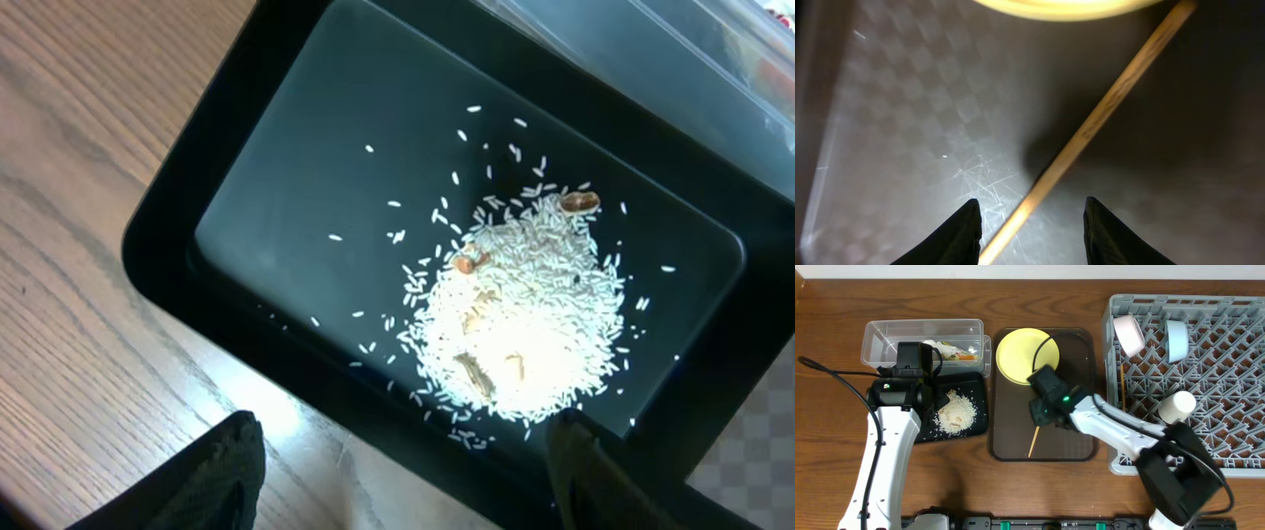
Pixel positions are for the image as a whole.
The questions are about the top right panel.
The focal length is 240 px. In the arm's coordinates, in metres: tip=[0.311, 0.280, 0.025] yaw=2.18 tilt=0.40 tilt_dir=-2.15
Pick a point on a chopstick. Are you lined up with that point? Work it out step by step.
Chopstick: pixel (1103, 118)
Spot straight below the gripper: (1037, 194)
Offset right in the image ≈ 0.032 m
Offset up in the image ≈ 0.040 m
Image right, in the arm's axes = (cos(yaw), sin(yaw)) = (cos(2.18), sin(2.18)) = (-0.572, 0.820)
Image up, in the arm's axes = (-sin(yaw), cos(yaw)) = (-0.820, -0.572)
Move = offset right * image right + offset up * image up = 0.032 * (-0.572, 0.820) + 0.040 * (-0.820, -0.572) = (-0.051, 0.003) m
Goal = tip + move = (0.311, 0.280) + (-0.051, 0.003) = (0.260, 0.283) m
Length of the move = sqrt((-0.051)^2 + 0.003^2) = 0.051 m
Lined up (within 0.02 m)? 0.051 >= 0.02, so no
